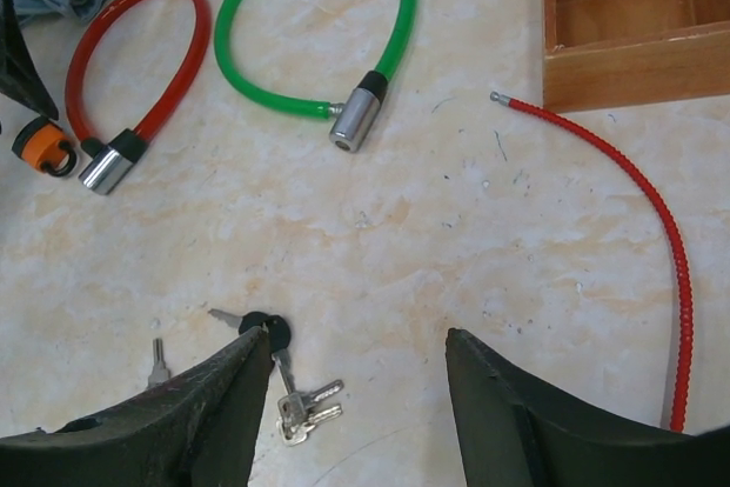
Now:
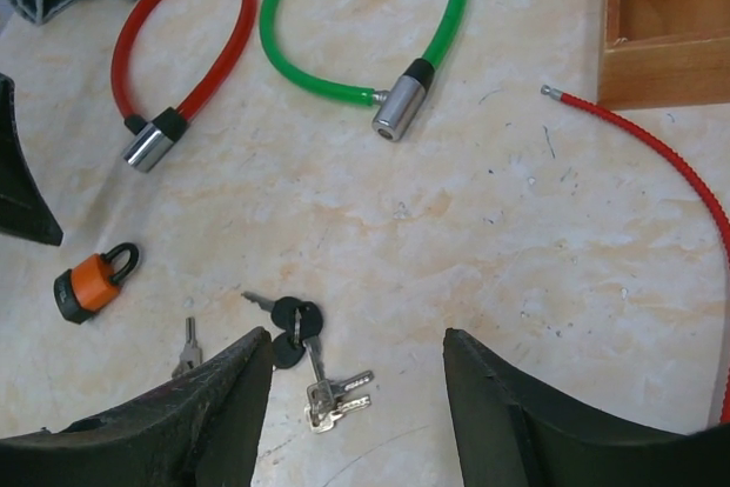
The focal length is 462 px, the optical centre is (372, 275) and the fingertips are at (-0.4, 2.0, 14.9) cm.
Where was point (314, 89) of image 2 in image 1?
[271, 105]
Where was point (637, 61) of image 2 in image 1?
[576, 66]
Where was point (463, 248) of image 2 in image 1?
[424, 253]
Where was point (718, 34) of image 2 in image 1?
[649, 38]
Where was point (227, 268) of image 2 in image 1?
[192, 287]
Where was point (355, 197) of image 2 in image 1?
[317, 209]
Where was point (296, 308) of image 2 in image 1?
[263, 322]
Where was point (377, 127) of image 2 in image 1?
[335, 139]
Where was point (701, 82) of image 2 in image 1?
[636, 84]
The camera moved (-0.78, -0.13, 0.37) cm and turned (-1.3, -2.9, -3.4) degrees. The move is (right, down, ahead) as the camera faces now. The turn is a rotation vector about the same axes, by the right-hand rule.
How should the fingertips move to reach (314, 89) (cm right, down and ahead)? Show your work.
Same point in image 1: (271, 105)
Lens distortion: small
With the camera's turn undone = (271, 105) rotated by (1.3, 2.9, 3.4) degrees = (305, 90)
Shift in x = 305 − 314 = -9 px, too small to triangulate
Estimated depth ≈ 35.4 cm
Right of the camera = (x − centre x) × depth / focal length = (314 − 372) × 35.4 / 462 = -4.4 cm
Down from the camera = (y − centre y) × depth / focal length = (89 − 275) × 35.4 / 462 = -14.3 cm
Offset = (right, down, depth) − fingertips = (-4.4, -14.3, 35.4) − (-0.4, 2.0, 14.9) = (-4.0, -16.3, 20.5) cm
Between the fingers? no
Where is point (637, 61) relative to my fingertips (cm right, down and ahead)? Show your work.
Same point in image 1: (576, 66)
Lens distortion: small, but there's too little parallax to triangulate reliably
Estimated depth ≈ 23.6 cm
Right of the camera ≈ 13.8 cm
Down from the camera ≈ -11.1 cm
Offset = (right, down, depth) − fingertips = (13.8, -11.1, 23.6) − (-0.4, 2.0, 14.9) = (14.2, -13.1, 8.7) cm
Between the fingers? no
